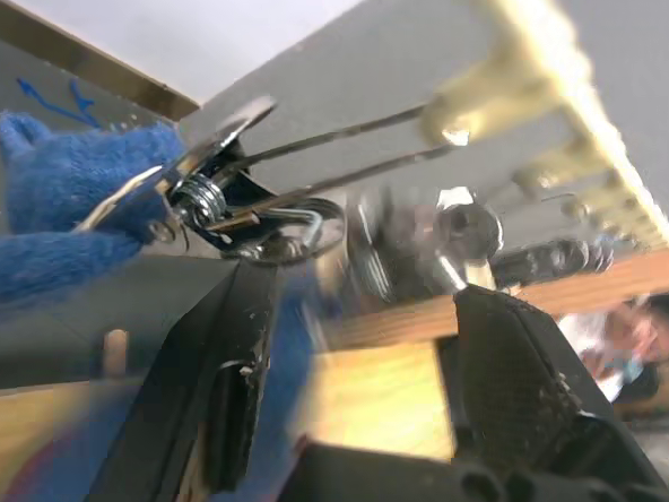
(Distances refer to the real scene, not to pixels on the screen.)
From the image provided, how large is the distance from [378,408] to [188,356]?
1.146 feet

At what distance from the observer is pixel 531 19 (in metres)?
0.131

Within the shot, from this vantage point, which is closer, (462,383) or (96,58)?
(462,383)

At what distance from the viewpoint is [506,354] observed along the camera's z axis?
78mm

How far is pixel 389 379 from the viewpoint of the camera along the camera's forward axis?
414 mm

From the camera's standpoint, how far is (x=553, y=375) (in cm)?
6.7

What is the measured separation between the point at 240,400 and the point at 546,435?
4.6 centimetres

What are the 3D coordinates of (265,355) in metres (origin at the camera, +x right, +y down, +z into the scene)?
(-0.011, 0.016, 0.068)

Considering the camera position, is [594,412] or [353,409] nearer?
[594,412]

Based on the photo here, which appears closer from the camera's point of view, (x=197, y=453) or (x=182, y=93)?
(x=197, y=453)

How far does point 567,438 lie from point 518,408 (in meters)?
0.010

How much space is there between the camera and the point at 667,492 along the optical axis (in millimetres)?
51

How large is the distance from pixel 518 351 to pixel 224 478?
5.2 cm

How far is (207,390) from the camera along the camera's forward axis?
0.061 meters

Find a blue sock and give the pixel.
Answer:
(60, 201)

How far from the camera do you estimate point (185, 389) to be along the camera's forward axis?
0.198 feet

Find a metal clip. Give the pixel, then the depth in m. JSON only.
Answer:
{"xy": [202, 197], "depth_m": 0.116}

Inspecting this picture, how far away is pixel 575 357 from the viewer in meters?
0.071

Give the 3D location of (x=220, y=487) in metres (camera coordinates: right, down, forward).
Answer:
(-0.018, 0.037, 0.068)
